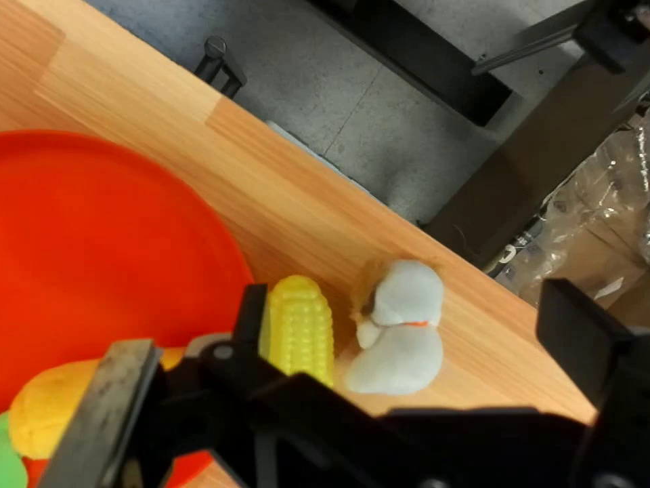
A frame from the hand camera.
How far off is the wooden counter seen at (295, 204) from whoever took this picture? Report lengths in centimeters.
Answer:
25.7 cm.
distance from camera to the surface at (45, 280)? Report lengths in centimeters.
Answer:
25.0 cm.
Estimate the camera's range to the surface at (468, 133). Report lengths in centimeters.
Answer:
85.6 cm.
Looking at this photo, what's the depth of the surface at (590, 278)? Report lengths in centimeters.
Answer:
96.6 cm.
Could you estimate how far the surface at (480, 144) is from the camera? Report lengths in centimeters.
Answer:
86.0 cm.
